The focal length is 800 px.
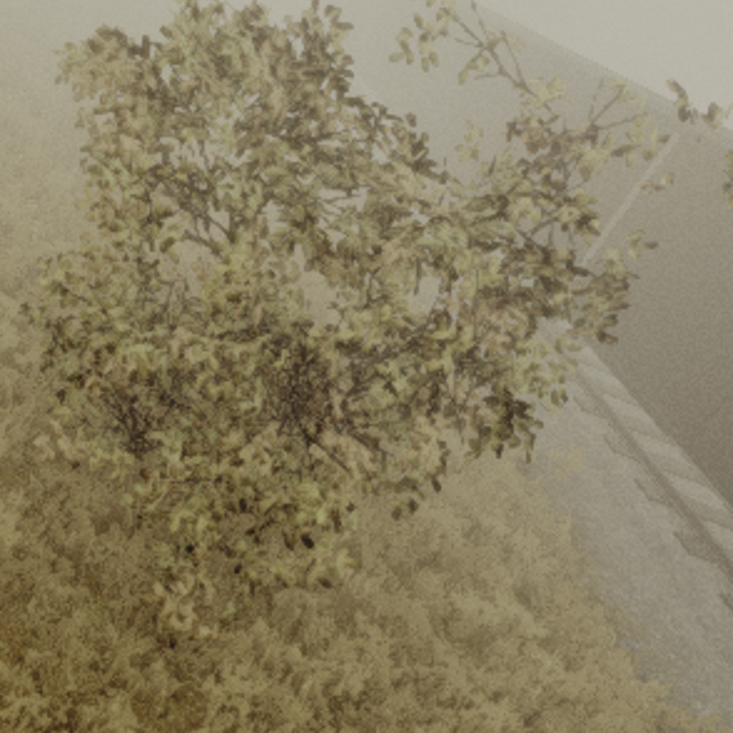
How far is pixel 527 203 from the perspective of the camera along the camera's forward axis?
5792 millimetres

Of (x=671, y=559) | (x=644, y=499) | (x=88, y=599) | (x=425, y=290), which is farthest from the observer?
(x=425, y=290)

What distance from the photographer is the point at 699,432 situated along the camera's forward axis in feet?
39.4

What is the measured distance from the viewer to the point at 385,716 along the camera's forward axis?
733 centimetres

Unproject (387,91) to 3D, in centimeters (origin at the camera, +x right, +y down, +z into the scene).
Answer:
(64, -897, 2519)

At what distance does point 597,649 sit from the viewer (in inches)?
373

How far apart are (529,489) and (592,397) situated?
3545 mm

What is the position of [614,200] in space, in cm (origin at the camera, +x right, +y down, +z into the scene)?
(424, -302, 1464)

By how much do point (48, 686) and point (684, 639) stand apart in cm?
768

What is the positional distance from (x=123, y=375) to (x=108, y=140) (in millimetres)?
1619

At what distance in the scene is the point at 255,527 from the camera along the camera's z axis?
6.14 meters

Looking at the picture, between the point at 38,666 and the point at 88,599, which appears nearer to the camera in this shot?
the point at 38,666

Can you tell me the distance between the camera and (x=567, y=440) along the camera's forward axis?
543 inches

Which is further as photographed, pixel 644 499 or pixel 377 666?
pixel 644 499

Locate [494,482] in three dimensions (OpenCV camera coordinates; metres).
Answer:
(1.53, 1.38, 10.95)

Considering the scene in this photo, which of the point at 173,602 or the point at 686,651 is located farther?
the point at 686,651

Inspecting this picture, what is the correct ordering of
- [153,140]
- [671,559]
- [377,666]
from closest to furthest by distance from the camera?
1. [153,140]
2. [377,666]
3. [671,559]

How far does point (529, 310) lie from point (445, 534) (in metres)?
4.50

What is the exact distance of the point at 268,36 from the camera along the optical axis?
6.09 meters

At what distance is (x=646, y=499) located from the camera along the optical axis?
43.0 feet

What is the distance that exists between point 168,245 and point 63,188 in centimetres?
751

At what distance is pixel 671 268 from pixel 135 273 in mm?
9625

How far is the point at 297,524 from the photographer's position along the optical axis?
5399mm
